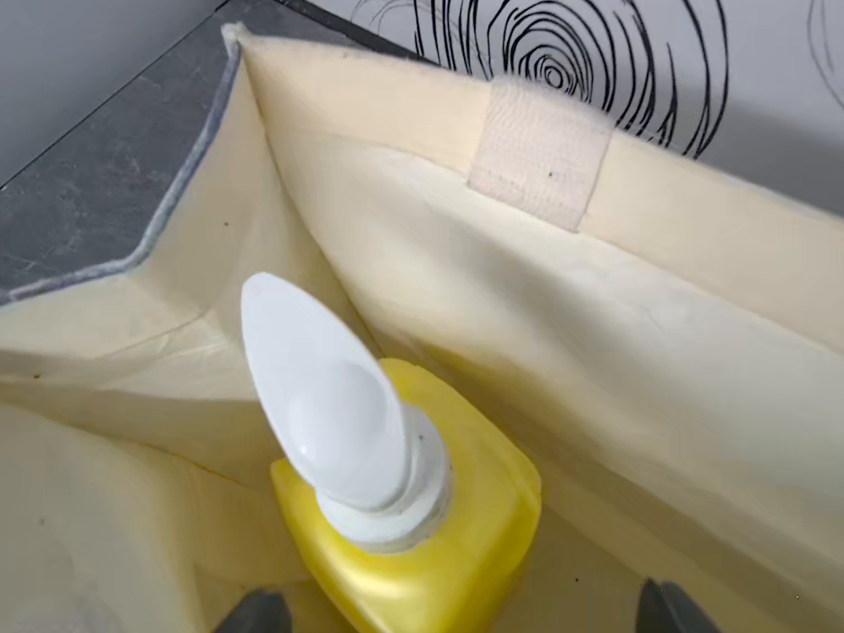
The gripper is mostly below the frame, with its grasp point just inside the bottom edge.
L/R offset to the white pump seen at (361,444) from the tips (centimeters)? 2.0 left
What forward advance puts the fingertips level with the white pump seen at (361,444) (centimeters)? 2.4
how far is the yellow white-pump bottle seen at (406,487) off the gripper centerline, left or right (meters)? 0.013 left
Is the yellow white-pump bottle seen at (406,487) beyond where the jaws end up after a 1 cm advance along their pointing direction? yes
